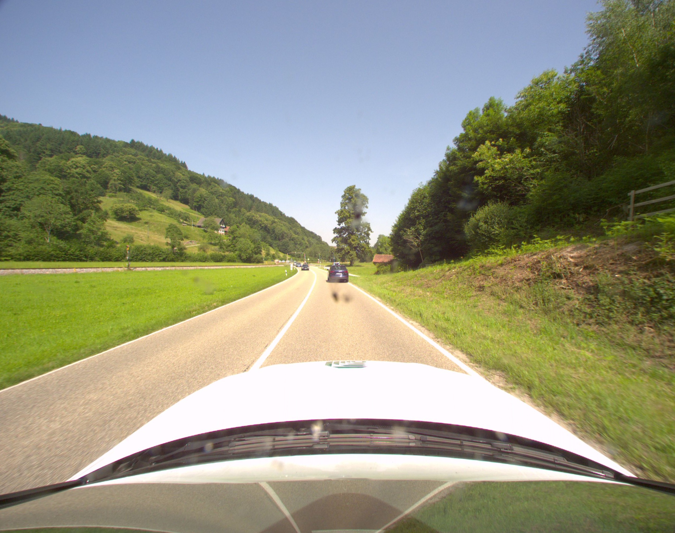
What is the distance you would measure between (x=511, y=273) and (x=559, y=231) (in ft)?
18.9

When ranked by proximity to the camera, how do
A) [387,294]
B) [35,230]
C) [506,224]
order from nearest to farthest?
1. [387,294]
2. [506,224]
3. [35,230]

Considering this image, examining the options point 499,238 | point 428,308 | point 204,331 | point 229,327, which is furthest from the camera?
point 499,238

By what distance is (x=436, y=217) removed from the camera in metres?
26.0

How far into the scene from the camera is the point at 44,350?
5267 mm

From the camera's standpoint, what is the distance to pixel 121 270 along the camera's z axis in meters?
45.3

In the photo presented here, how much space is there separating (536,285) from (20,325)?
1826 centimetres

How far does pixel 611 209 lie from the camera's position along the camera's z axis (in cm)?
1188

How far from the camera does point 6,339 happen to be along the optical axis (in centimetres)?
794

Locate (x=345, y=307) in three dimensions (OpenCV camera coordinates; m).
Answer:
(0.12, 1.53, 9.23)

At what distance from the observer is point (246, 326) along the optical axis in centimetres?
654

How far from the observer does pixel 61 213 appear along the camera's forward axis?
63.1 metres

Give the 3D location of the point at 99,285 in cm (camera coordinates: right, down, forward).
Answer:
(-2221, 186, 2316)

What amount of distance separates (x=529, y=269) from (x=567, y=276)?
1.09 metres

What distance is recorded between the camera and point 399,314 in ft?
26.2

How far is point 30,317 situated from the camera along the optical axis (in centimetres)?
1077

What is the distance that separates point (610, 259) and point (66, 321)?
60.8 feet

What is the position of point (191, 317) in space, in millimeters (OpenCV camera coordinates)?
(-4650, 1603, 7789)

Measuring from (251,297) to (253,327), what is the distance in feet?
22.0

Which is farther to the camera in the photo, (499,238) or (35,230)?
(35,230)

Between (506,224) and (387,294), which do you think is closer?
(387,294)

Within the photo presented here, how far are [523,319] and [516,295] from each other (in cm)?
159
